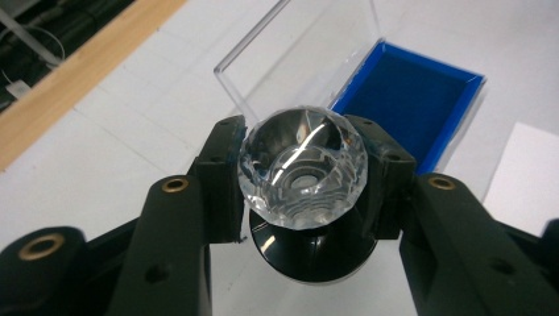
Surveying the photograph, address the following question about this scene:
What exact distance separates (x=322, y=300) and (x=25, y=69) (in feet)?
5.649

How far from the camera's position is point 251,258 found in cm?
19.0

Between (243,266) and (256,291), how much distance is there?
0.058ft

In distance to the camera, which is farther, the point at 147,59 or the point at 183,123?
the point at 147,59

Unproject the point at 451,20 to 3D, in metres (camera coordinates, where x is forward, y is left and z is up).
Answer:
(0.259, -0.157, 0.126)

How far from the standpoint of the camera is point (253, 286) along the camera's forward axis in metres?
0.182

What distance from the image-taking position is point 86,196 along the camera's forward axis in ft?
0.754

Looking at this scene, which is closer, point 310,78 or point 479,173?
point 479,173

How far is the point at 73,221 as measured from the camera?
0.221m

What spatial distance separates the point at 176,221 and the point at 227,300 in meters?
0.139

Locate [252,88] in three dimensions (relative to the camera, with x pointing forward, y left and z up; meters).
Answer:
(0.256, 0.025, 0.062)

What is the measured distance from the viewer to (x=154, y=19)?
0.349m

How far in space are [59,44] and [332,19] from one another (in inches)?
64.57

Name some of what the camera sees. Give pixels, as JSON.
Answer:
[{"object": "stamp", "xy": [302, 169]}]

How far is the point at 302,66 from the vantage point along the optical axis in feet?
0.851

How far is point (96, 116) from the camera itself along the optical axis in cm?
26.8

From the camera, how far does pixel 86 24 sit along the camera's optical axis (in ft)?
4.803
